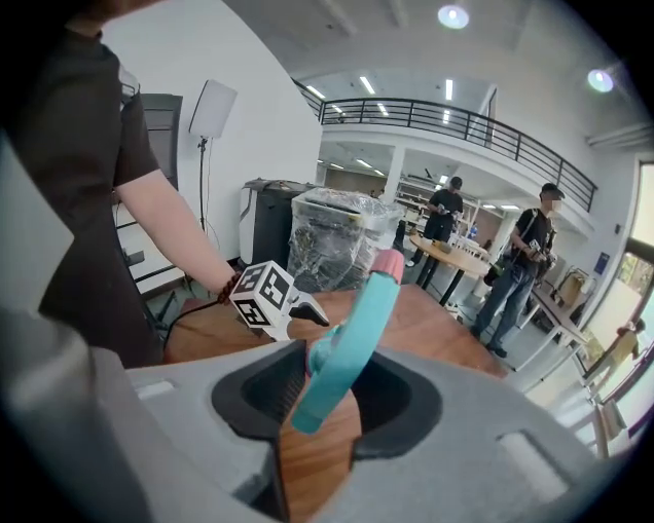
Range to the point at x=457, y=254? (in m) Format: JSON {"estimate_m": 1.50}
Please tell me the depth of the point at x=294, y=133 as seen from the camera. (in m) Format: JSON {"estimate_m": 1.63}
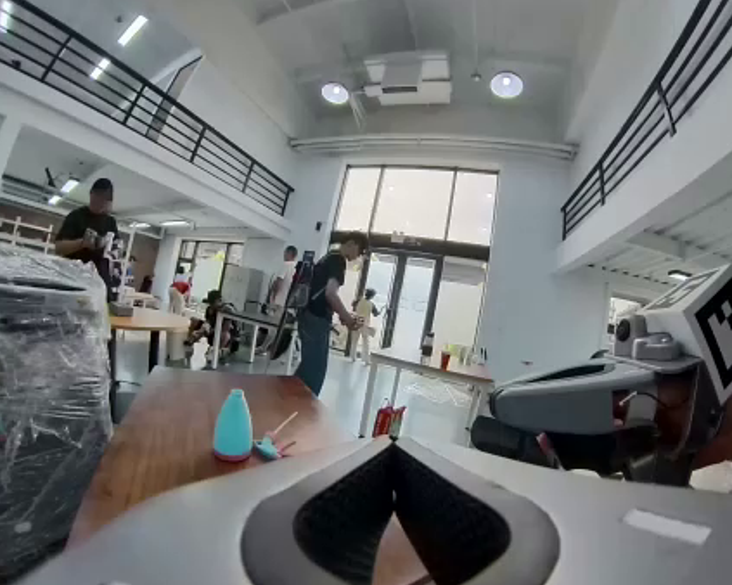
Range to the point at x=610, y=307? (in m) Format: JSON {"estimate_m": 3.64}
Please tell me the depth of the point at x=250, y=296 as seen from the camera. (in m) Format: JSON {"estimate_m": 5.67}
